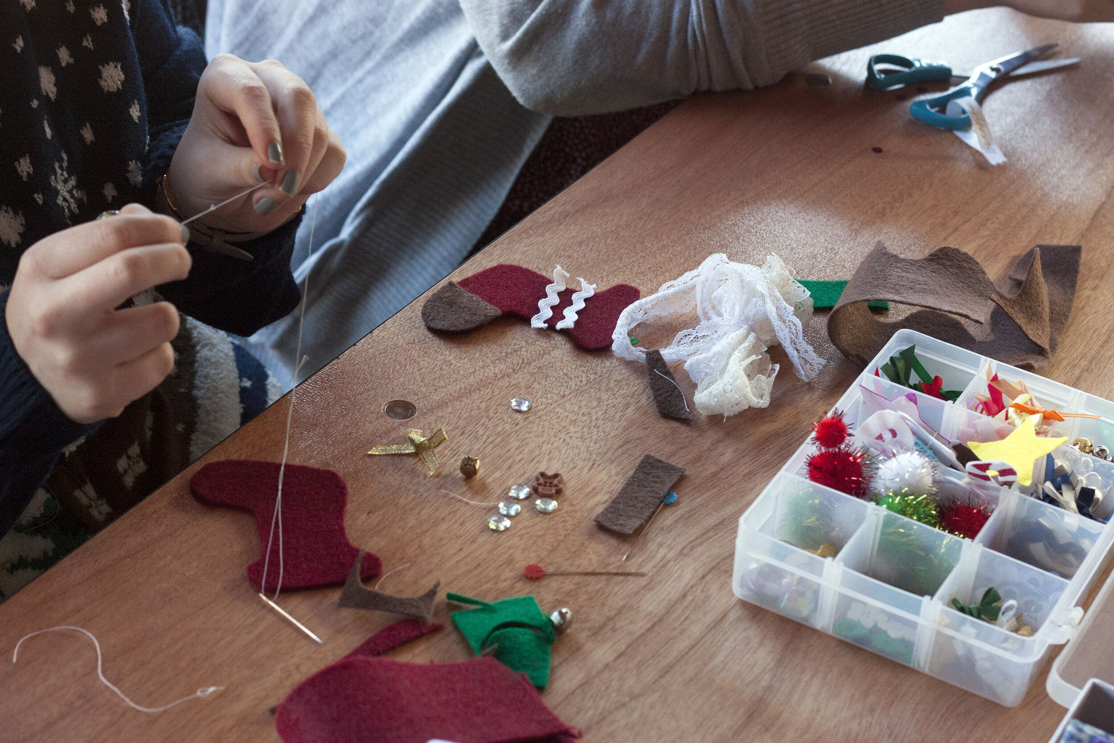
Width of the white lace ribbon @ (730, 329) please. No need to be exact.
107 mm.

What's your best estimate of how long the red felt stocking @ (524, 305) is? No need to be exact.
121 mm.

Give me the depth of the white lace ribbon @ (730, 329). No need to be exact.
791 mm.

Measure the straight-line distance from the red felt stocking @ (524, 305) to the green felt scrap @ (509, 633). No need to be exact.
236 mm.

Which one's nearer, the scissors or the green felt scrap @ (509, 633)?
The green felt scrap.

